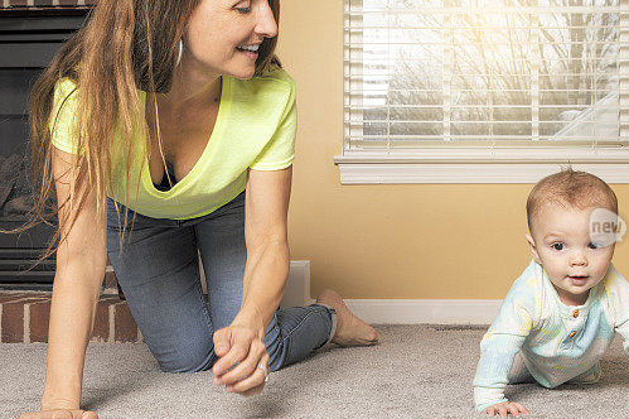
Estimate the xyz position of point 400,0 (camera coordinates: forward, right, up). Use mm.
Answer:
(2621, 298, 721)

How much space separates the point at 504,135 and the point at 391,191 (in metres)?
0.45

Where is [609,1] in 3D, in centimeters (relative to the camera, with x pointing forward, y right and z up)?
(258, 102, 72)

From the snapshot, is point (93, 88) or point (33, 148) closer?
point (93, 88)

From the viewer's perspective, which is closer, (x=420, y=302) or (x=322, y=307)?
(x=322, y=307)

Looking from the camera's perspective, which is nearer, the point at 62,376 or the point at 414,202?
the point at 62,376

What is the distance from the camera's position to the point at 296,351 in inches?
69.0

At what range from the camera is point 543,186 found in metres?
1.30

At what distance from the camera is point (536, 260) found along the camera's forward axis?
1.35 m

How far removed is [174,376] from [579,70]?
175 cm

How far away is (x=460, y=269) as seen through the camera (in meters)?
2.57

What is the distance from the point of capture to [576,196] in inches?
49.4

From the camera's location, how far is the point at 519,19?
2.58 metres

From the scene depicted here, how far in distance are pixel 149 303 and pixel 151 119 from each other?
473mm

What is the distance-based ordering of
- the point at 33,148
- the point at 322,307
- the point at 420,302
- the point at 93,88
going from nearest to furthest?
the point at 93,88 < the point at 33,148 < the point at 322,307 < the point at 420,302

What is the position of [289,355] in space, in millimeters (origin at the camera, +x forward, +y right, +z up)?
(1726, -57, -332)

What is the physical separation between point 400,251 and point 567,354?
124cm

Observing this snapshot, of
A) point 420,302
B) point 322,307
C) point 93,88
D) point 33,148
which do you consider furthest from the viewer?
point 420,302

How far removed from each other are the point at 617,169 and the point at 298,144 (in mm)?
1078

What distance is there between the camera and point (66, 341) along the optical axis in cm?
126

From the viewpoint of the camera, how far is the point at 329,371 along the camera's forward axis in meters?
1.68

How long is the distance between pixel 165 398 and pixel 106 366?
409mm

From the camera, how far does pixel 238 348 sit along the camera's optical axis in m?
1.06
